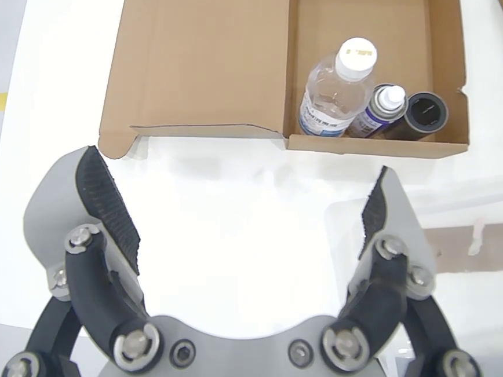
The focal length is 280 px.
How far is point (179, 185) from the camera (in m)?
0.403
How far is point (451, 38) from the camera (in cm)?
35.1
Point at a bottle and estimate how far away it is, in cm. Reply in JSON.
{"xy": [339, 88], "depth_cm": 24.6}
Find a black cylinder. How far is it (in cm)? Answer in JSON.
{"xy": [426, 114], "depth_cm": 33.0}
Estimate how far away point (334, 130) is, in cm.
31.6
